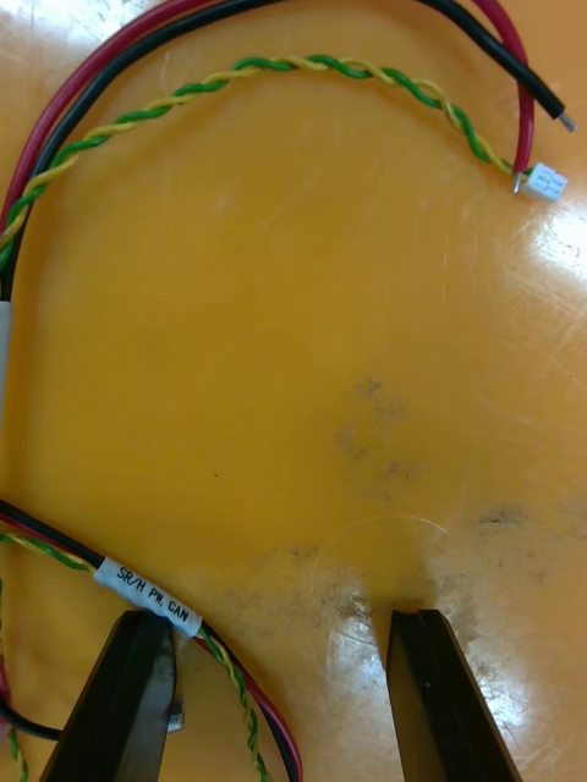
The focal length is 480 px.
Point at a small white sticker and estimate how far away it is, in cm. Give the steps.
Location: (110, 574)
Opposite edges: (99, 566), (199, 627)
Apparent size = √((199 − 99)² + (627 − 566)²) = 117 px
Real size ≈ 2.3 cm
Distance from the camera = focal length × real size / apparent size = 480 × 2.3 / 117 = 9.4 cm
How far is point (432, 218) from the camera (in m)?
0.08
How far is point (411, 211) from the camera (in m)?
0.08
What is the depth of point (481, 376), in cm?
8.4
